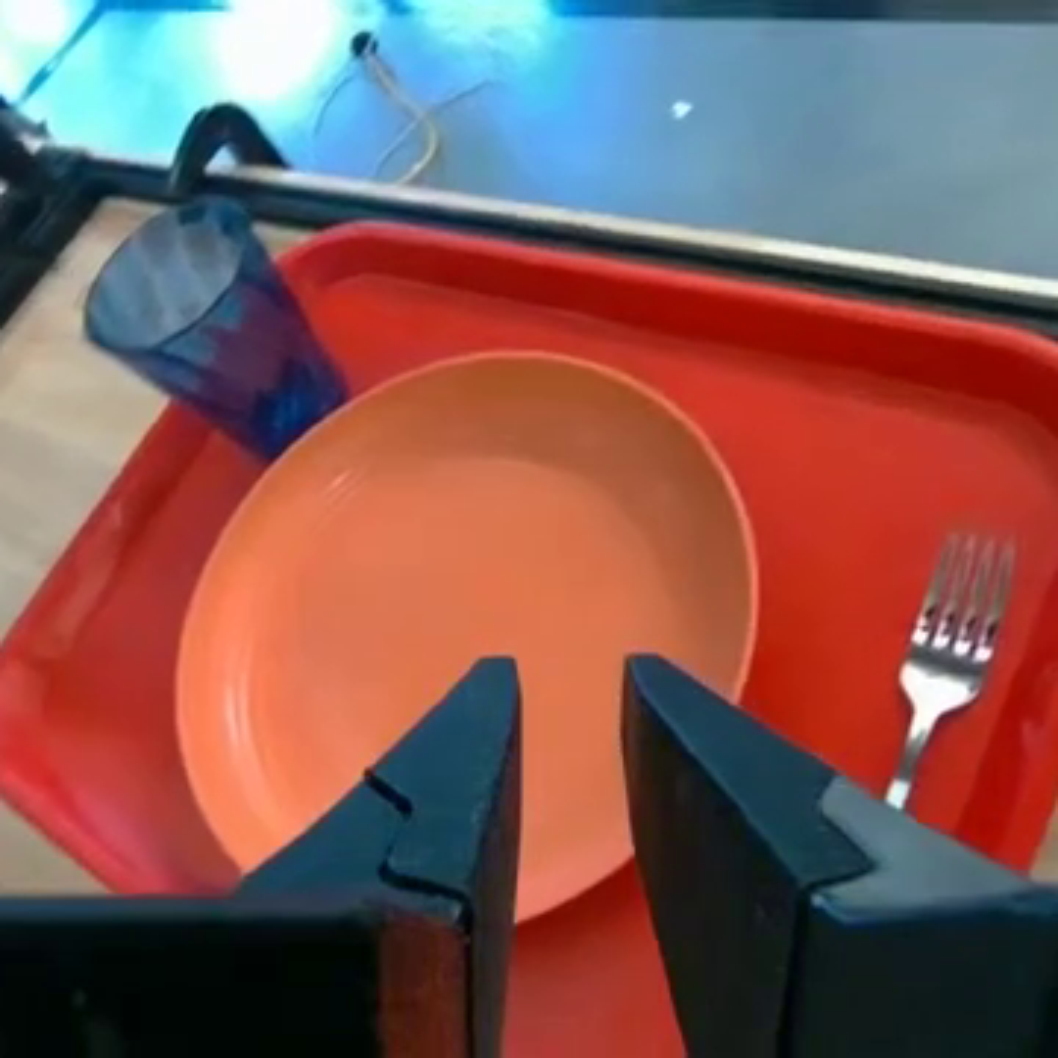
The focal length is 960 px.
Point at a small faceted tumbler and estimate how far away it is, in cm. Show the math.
Pixel: (192, 310)
Endpoints: (133, 234), (298, 437)
Apparent size = √((298 - 133)² + (437 - 234)²) = 262 px
Physical size ≈ 12.1 cm
Depth = focal length · physical size / apparent size = 960 · 12.1 / 262 = 44.3 cm
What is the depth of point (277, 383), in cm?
45.5
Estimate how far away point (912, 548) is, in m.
0.363
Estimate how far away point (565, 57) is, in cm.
197.3
